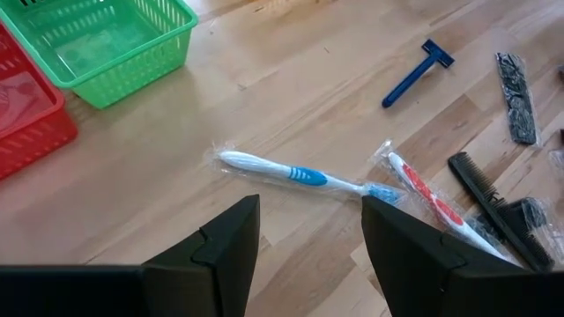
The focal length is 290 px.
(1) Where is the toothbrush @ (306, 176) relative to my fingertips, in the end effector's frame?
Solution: right by 0.3 inches / down by 1.6 inches / forward by 5.0 inches
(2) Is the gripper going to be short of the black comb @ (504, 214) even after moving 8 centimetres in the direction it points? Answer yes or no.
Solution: yes
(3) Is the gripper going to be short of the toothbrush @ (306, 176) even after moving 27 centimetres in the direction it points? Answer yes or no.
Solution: no
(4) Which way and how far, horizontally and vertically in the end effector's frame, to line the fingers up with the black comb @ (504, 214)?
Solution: right by 7.9 inches / down by 3.3 inches
